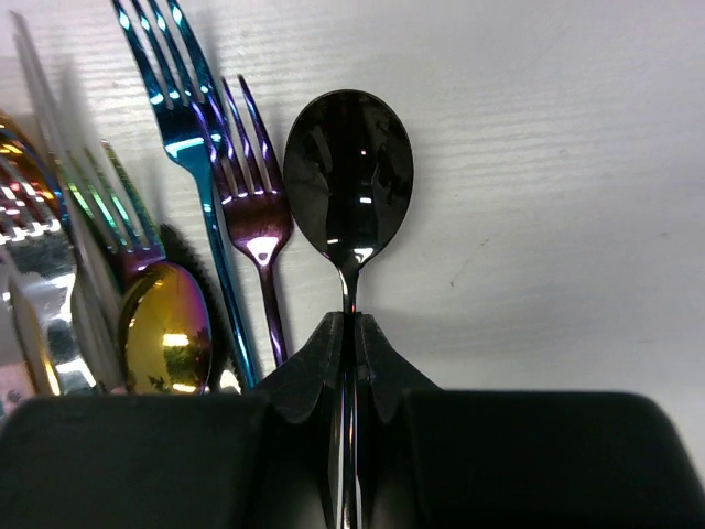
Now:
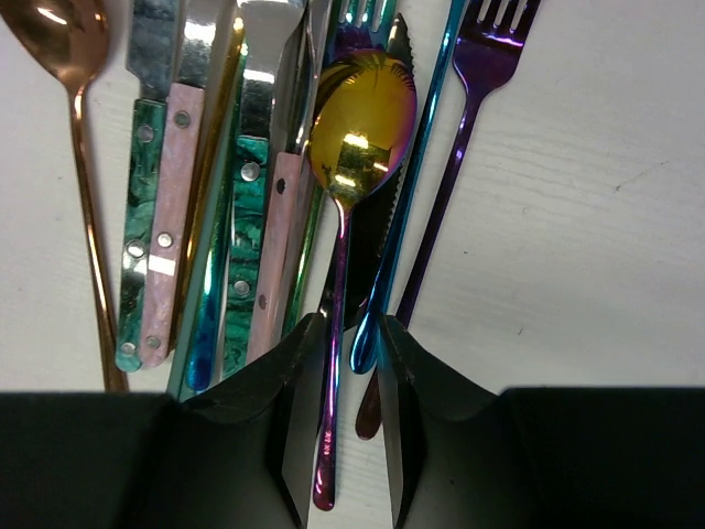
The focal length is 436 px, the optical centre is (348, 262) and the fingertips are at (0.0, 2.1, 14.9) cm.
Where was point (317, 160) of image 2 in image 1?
[141, 374]
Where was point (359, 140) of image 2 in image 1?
[179, 338]
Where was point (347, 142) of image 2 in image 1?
[167, 345]
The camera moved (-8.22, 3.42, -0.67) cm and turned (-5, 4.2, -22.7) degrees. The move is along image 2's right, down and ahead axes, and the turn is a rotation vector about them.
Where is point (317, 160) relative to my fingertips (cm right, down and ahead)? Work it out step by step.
In image 1: (141, 374)
Lens distortion: small
With the camera's turn undone = (141, 374) rotated by (5, -4.2, 22.7) degrees = (82, 242)
Shift in x = 82 - 317 = -235 px
Pixels from centre = 82 - 348 = -266 px
Depth = (focal length · move right - pixels from centre · move ahead) / shift = (436 · (-8.22) - (-266) · (-0.67)) / (-235) = (-3583.92 - 178.22) / (-235) = -3762.14 / (-235) = 16.0 cm
Right of the camera = (x - centre x) · depth / focal length = (317 - 348) · 16.0 / 436 = -1.1 cm
Down from the camera = (y - centre y) · depth / focal length = (160 - 262) · 16.0 / 436 = -3.7 cm
From the fingertips = (right, down, depth) - fingertips = (-1.1, -3.7, 16.0) - (0.0, 2.1, 14.9) = (-1.1, -5.8, 1.1) cm
If I closed now, would that point be between the fingertips? no
